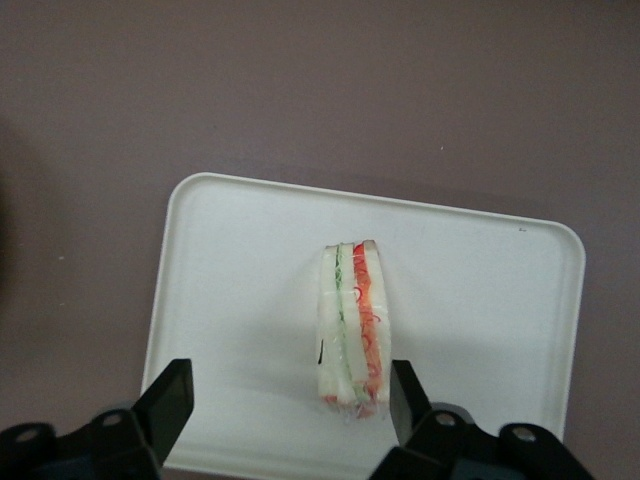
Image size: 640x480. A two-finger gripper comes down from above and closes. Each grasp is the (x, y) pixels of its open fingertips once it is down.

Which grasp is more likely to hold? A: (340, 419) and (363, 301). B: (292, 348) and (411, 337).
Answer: B

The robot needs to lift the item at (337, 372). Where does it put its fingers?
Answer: [[303, 322], [399, 323]]

